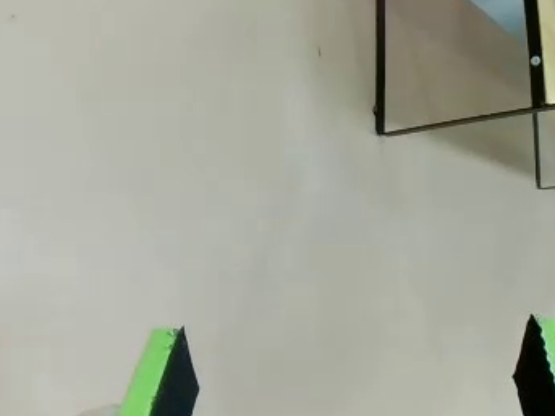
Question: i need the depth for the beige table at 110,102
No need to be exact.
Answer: ~31 centimetres

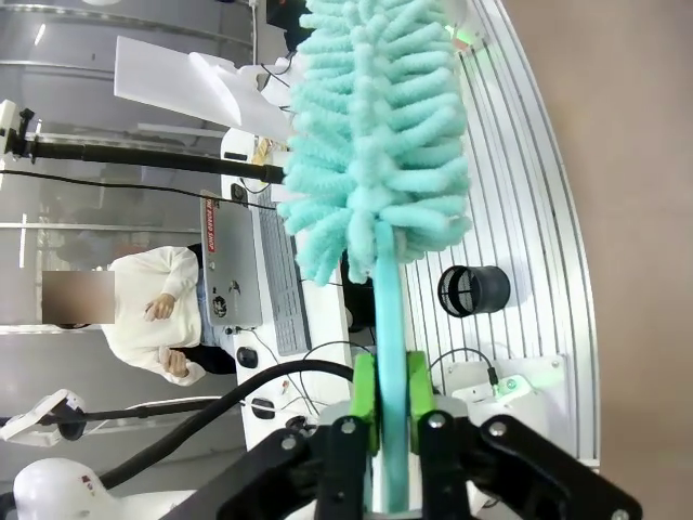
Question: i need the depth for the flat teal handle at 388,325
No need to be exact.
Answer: ~13 centimetres

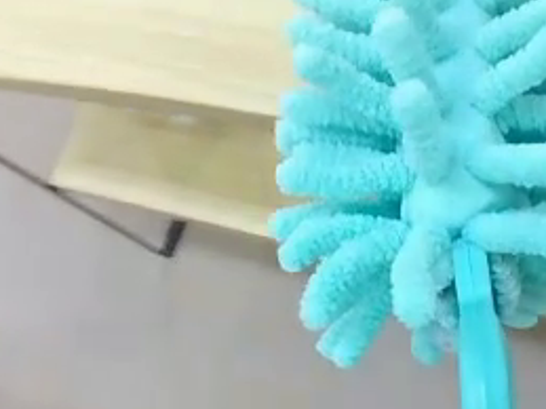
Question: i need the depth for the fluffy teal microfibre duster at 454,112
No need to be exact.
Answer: ~15 centimetres

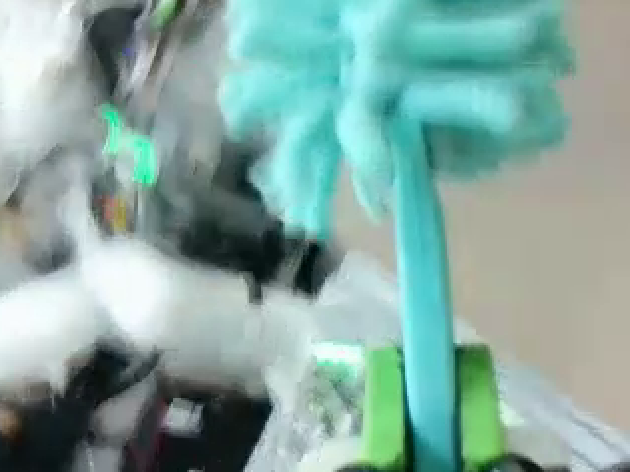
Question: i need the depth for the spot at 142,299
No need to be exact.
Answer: ~91 centimetres

